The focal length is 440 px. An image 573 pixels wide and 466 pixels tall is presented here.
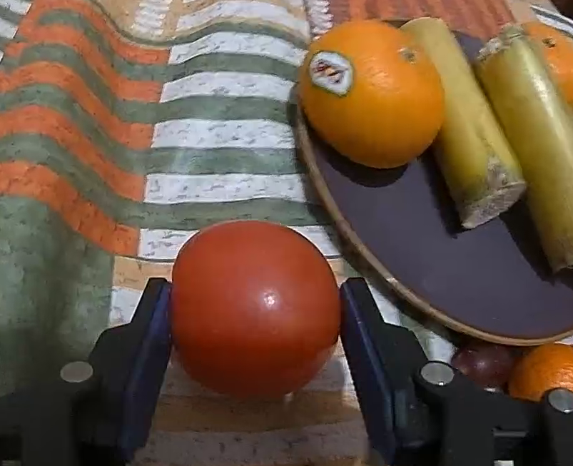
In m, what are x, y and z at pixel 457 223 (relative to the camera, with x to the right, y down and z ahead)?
(0.077, -0.003, 0.187)

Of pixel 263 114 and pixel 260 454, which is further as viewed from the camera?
pixel 263 114

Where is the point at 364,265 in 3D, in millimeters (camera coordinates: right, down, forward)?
(29, 12, 163)

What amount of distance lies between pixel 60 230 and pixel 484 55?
7.43 inches

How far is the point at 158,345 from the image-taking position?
3.80 inches

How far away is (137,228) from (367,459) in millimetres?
117

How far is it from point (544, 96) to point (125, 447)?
193 millimetres

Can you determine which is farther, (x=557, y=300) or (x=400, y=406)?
(x=557, y=300)

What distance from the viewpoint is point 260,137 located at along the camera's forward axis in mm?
178

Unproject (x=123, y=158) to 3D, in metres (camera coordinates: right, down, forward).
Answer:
(-0.066, -0.029, 0.168)

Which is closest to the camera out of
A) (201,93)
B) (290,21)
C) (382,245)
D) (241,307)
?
(241,307)

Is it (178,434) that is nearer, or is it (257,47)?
(178,434)

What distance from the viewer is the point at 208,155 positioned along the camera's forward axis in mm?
174

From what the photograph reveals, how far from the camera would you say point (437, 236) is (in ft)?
0.592

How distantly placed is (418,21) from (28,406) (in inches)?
8.95

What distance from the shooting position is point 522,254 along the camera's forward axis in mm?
187

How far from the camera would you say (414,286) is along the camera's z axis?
15.1 cm

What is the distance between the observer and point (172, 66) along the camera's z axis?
192mm

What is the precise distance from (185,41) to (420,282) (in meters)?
0.156

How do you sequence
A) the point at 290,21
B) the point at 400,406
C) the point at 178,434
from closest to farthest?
1. the point at 400,406
2. the point at 178,434
3. the point at 290,21

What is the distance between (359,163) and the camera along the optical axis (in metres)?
0.171

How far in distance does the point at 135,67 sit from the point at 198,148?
0.058 metres

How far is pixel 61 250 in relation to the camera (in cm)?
12.4
